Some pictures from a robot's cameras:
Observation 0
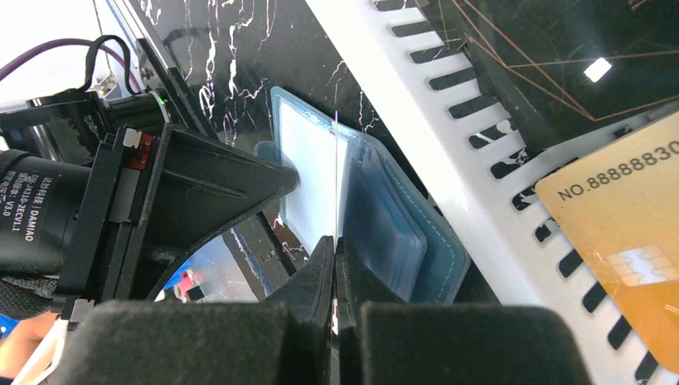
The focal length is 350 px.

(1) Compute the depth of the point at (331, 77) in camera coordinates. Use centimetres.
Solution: 16.9
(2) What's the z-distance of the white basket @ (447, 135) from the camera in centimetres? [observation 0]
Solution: 8.8
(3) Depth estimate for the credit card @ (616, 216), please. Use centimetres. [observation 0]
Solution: 7.7
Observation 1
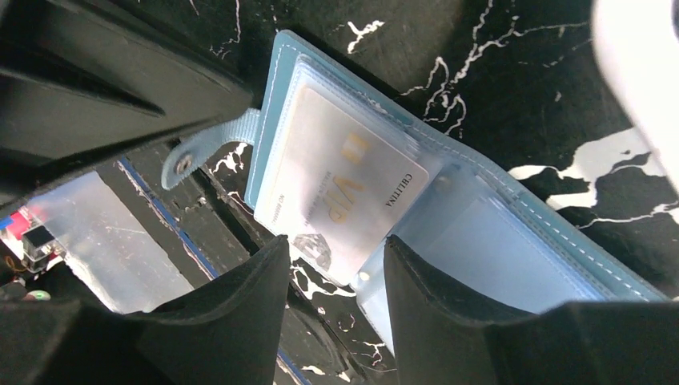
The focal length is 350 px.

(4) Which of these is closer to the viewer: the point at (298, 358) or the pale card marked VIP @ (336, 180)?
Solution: pale card marked VIP @ (336, 180)
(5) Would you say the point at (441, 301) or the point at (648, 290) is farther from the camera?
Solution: point at (648, 290)
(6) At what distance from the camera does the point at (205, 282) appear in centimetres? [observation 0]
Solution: 67.6
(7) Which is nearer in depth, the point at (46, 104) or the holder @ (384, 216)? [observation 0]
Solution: holder @ (384, 216)
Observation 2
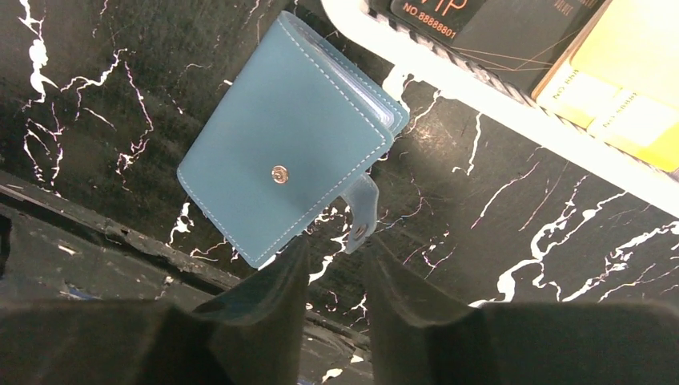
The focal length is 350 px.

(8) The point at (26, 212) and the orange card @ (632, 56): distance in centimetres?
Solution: 36.0
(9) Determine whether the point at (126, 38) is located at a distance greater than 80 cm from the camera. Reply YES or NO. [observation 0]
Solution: NO
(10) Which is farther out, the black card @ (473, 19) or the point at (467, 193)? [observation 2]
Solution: point at (467, 193)
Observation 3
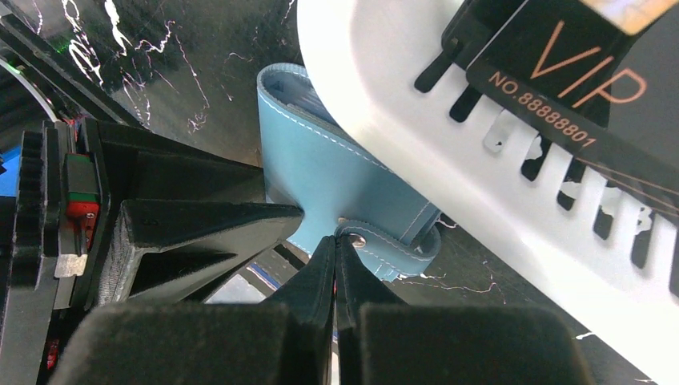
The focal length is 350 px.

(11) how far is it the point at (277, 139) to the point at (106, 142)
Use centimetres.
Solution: 6.8
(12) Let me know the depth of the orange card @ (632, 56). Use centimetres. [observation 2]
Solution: 14.0
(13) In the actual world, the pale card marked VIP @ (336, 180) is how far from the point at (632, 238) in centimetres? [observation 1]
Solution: 9.8
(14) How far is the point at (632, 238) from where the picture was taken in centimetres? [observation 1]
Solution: 10.4
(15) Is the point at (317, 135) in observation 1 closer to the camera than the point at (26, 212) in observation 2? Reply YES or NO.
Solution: YES
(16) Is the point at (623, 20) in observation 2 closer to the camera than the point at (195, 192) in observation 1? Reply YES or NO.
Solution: YES
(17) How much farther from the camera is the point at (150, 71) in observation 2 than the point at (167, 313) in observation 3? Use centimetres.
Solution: 14.3
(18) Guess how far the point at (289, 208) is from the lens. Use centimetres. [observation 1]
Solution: 16.4
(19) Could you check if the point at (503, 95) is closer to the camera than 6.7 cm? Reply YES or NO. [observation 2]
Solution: NO
